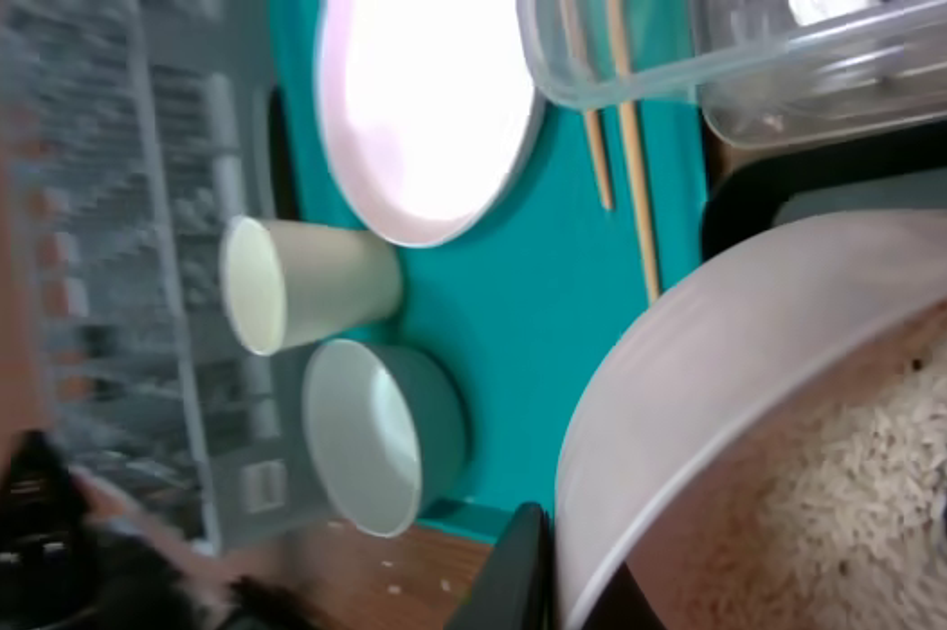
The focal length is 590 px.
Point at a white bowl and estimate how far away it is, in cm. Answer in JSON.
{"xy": [387, 477], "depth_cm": 38.6}
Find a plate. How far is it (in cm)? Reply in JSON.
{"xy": [432, 101], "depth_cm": 32.4}
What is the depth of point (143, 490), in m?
0.509
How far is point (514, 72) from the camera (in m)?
0.282
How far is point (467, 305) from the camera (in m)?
0.340
